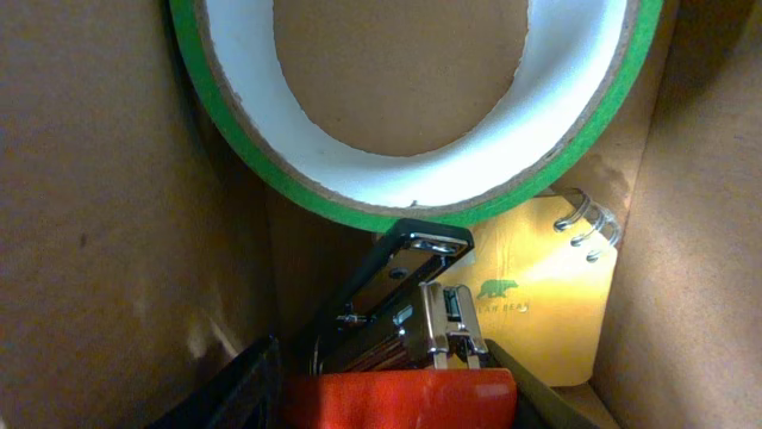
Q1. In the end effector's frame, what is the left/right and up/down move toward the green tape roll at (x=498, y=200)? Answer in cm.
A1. right 2.6 cm, then up 3.9 cm

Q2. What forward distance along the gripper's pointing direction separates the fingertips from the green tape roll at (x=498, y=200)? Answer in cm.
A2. ~0.6 cm

